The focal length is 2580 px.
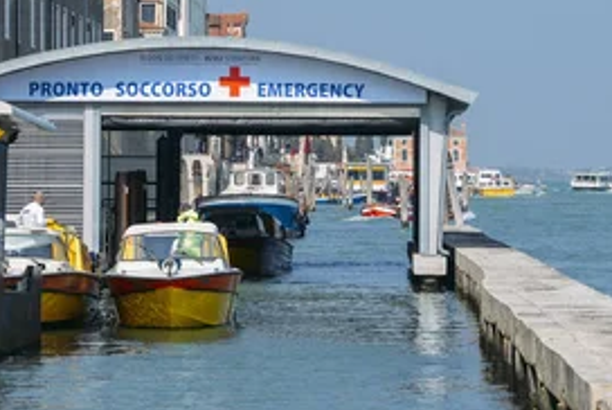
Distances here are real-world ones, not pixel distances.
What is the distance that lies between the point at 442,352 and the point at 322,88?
10.5 metres

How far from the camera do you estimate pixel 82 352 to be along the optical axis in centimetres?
3380

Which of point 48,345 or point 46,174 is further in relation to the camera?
point 46,174

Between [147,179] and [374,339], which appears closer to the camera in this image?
[374,339]

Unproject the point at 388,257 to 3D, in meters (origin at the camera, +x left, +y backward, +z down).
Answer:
(-2.42, -76.12, 1.56)

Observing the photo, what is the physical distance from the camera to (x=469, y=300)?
147 ft

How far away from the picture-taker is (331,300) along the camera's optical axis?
4828cm

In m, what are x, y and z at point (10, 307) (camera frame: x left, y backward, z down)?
(3.60, -31.38, 1.25)

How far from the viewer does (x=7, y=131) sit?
31.0m

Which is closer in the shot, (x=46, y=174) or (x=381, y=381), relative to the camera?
(x=381, y=381)

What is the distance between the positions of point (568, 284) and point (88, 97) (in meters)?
11.0

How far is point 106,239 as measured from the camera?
168 ft

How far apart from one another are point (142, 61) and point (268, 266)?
1468cm

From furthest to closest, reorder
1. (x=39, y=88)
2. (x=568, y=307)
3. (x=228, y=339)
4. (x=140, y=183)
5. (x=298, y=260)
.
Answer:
(x=298, y=260) > (x=140, y=183) > (x=39, y=88) > (x=228, y=339) > (x=568, y=307)

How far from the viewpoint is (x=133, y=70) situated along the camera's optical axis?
4416 cm

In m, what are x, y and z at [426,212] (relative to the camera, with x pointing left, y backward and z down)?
(-2.19, -47.10, 0.14)

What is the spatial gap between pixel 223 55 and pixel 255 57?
54 centimetres

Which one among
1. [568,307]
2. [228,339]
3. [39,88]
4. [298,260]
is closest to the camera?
[568,307]

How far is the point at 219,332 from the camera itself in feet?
125

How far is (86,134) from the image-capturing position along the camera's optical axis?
44288 mm

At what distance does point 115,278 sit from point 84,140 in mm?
6957

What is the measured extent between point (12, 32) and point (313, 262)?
1165 cm

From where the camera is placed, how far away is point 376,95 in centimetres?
4475
